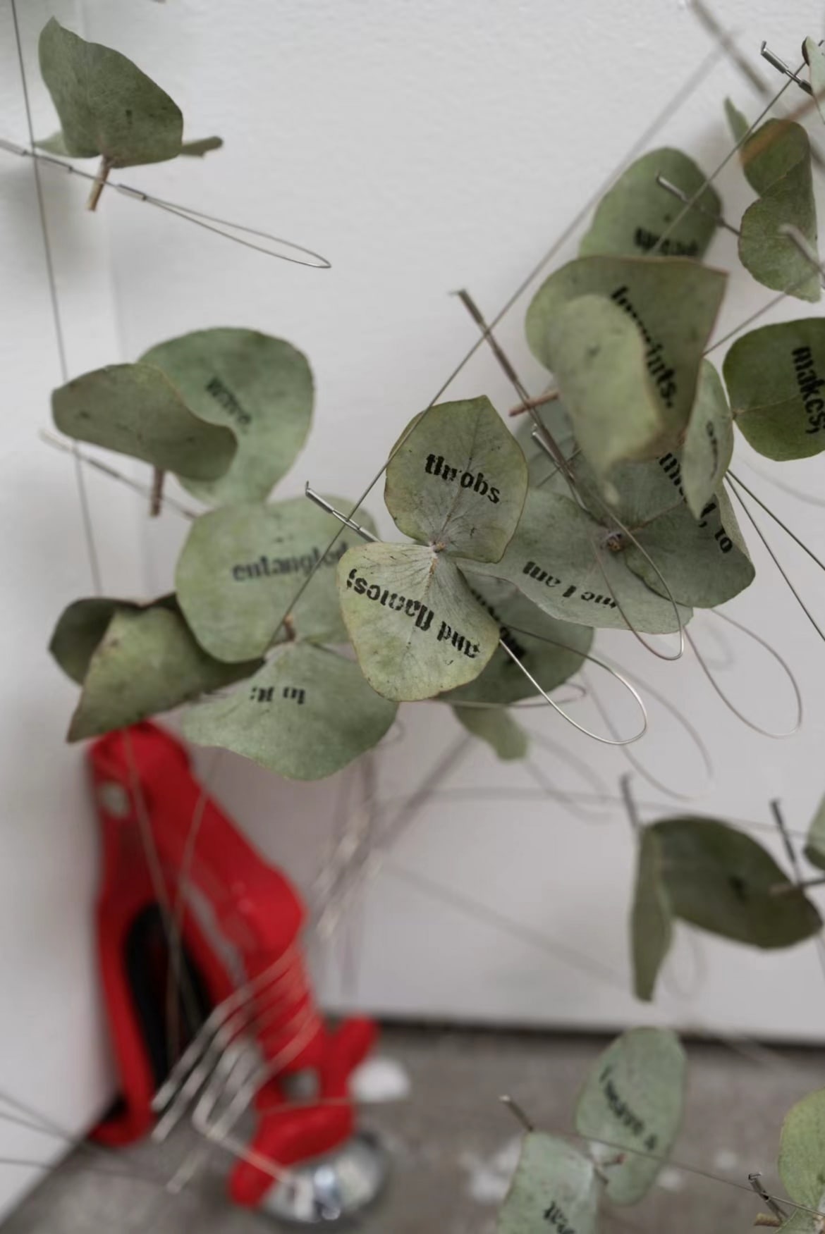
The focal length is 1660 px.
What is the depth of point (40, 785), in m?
0.517
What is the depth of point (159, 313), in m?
0.516
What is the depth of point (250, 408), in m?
0.454
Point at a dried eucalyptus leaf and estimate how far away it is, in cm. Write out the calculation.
Pixel: (576, 570)
Opposite edges: (517, 533), (672, 629)
Size in pixels = sqrt((672 - 517)^2 + (629 - 533)^2) = 182 px
Actual size: about 4.3 cm
Depth = focal length * actual size / size in pixels = 1660 * 4.3 / 182 = 39.2 cm
